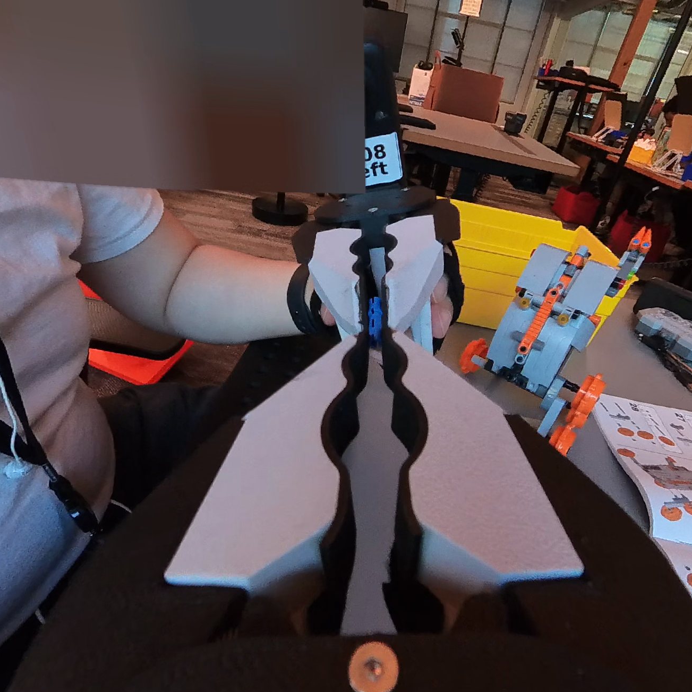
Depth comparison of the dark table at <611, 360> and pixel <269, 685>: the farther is the dark table at <611, 360>.
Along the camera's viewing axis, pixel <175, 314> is 428 mm out.
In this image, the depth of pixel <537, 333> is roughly 321 mm.
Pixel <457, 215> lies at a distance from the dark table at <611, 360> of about 402 mm.
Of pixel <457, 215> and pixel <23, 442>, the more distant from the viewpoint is pixel <23, 442>.
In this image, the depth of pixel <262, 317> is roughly 384 mm.
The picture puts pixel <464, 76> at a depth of 2536 mm.
